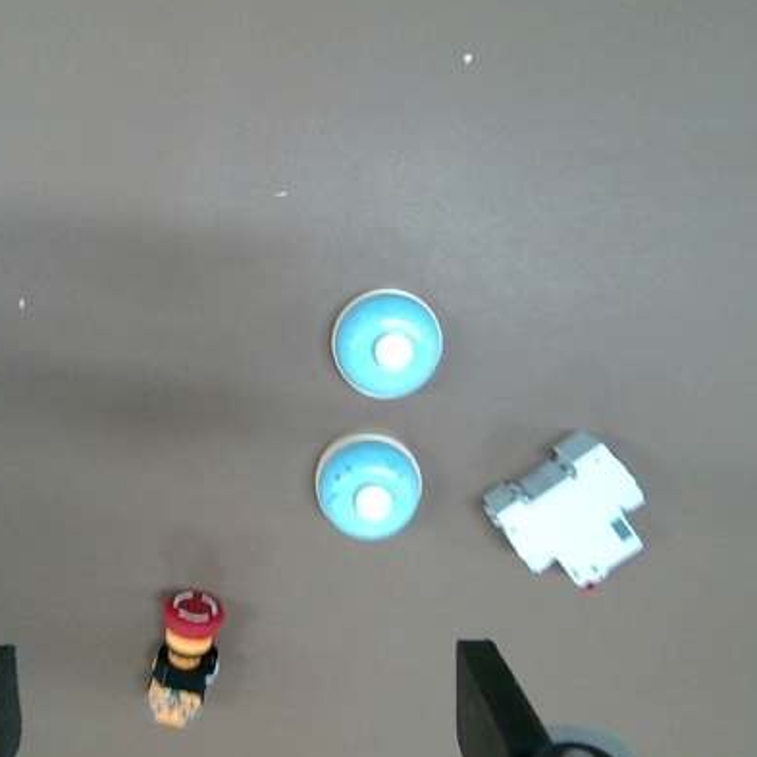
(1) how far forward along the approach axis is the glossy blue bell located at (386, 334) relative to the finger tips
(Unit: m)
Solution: ~0.263 meters
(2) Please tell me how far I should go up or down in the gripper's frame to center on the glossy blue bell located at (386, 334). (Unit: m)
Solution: 0.058 meters up
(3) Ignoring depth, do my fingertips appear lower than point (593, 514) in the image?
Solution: yes
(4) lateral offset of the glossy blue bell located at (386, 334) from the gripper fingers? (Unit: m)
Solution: 0.069 meters right
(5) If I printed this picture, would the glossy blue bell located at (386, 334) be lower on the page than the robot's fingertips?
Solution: no
